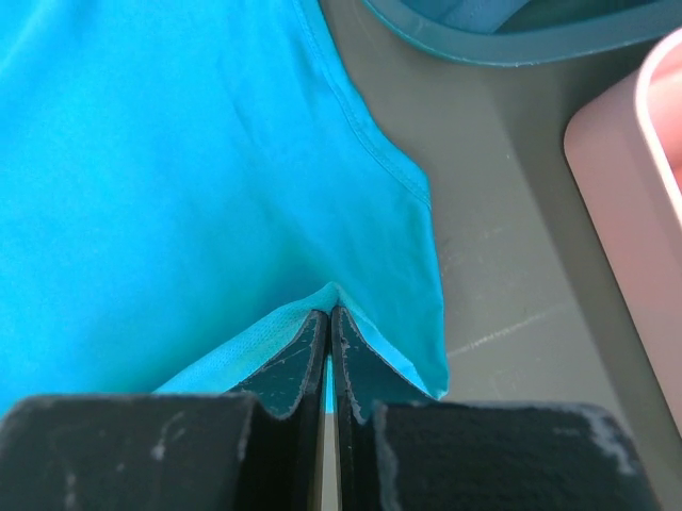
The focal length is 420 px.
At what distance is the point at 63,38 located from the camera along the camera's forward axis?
0.814 feet

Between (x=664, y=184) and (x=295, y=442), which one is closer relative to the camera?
(x=295, y=442)

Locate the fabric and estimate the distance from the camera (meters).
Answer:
[192, 160], 0.251 meters

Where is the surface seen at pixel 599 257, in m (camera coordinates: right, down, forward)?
(0.157, -0.001, 0.251)

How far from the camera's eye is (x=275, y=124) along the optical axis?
9.80 inches

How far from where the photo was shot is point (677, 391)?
234 mm

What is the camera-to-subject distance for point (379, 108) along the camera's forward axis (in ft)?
0.820

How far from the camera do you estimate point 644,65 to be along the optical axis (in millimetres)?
166

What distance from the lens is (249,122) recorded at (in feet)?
0.817

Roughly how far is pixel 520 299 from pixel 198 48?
0.247m

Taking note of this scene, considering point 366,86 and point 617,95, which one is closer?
point 617,95

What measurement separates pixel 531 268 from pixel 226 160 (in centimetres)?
19.6

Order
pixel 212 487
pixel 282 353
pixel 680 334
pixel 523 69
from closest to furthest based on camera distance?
pixel 212 487
pixel 282 353
pixel 680 334
pixel 523 69

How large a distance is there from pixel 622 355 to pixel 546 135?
143 mm

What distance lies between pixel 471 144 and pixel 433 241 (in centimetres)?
6.3

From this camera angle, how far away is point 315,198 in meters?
0.250

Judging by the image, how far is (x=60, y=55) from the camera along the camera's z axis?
0.249 meters

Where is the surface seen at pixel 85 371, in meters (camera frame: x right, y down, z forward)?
(-0.161, 0.071, 0.261)
